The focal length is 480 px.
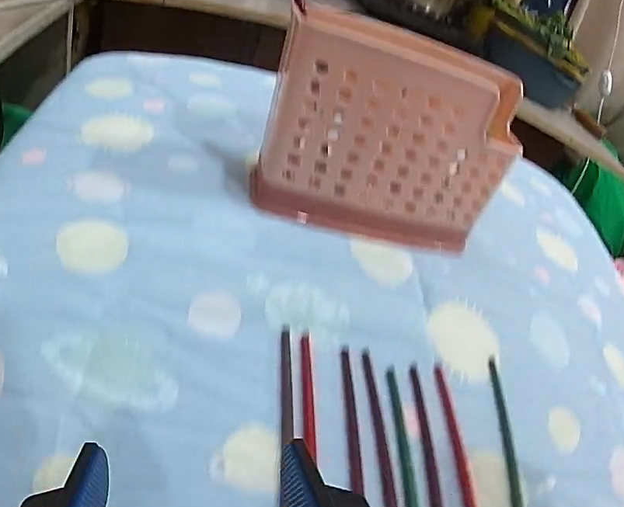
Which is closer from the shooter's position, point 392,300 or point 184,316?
point 184,316

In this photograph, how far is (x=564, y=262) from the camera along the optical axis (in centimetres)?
46.9

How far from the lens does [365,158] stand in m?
0.32

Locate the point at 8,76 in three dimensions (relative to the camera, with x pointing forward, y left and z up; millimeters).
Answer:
(615, 455, 306)

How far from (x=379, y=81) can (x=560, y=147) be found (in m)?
0.85

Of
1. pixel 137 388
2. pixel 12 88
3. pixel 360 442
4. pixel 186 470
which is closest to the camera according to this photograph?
pixel 186 470

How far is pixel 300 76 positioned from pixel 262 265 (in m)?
0.12

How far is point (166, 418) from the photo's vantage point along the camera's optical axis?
211 mm

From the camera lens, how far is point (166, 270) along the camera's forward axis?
0.911 ft

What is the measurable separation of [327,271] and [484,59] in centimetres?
84.6

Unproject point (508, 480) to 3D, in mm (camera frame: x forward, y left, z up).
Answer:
(252, -128, -129)

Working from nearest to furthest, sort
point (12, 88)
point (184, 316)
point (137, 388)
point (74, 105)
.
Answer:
point (137, 388) → point (184, 316) → point (74, 105) → point (12, 88)

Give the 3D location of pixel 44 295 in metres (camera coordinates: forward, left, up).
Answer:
(0.234, 0.147, -0.020)

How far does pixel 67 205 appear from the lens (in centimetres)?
29.1

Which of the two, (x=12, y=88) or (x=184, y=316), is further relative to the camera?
(x=12, y=88)

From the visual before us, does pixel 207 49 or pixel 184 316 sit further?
pixel 207 49

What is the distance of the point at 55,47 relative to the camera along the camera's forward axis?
619 mm

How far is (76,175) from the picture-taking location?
317 mm

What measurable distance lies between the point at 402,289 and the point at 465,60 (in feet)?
0.61

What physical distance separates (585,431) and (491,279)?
14.6cm

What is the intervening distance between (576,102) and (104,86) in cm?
113.1

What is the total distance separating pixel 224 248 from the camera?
1.009ft

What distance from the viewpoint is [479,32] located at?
37.08 inches
